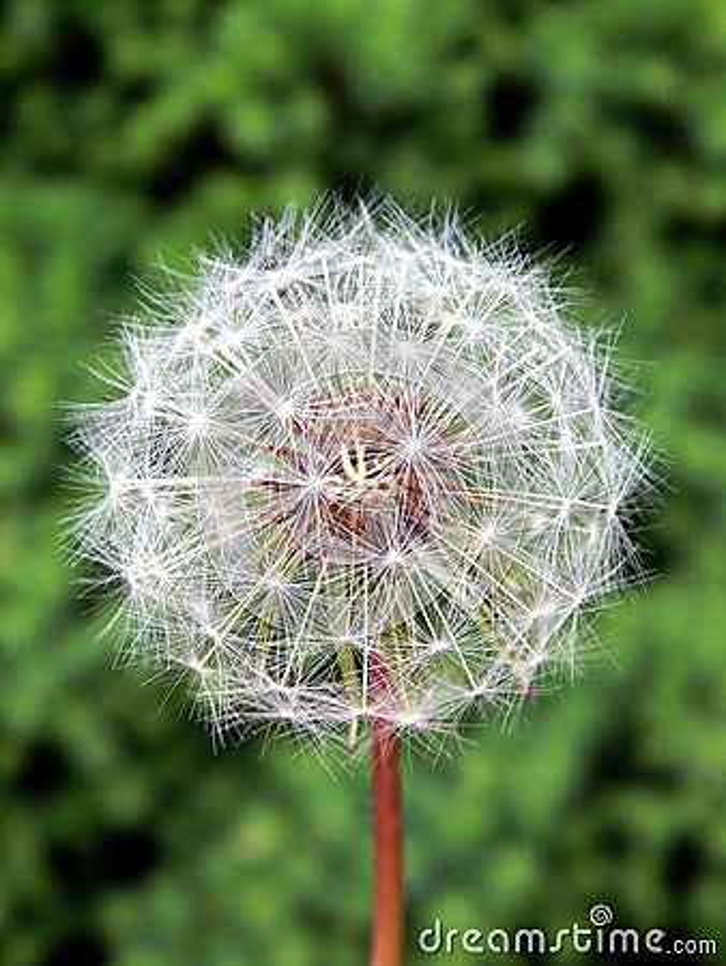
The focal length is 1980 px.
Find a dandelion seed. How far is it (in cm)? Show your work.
Position in the image: (359, 477)
Edge pixels: (76, 520), (643, 443)
Size in pixels = √((643 - 76)² + (520 - 443)²) = 572 px
True size ≈ 4.8 cm
Distance = focal length · true size / size in pixels = 1980 · 4.8 / 572 = 16.6 cm
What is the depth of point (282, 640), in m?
0.163
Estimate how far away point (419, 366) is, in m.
0.167
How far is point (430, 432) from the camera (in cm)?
16.1
